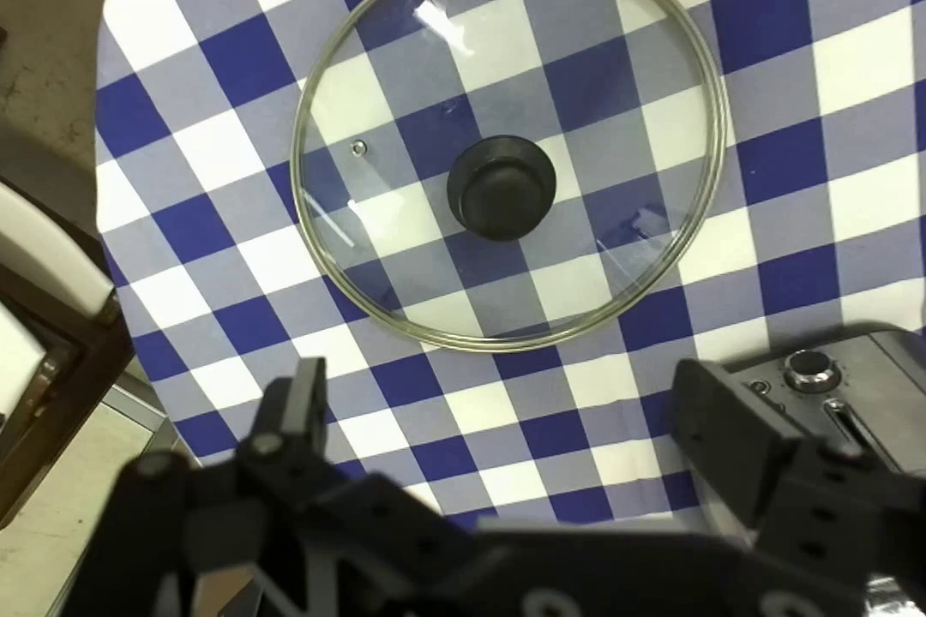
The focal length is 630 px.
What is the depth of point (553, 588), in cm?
7.7
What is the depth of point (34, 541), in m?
1.81
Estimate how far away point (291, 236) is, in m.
0.42
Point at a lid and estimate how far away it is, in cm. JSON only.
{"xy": [512, 125], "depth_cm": 36.6}
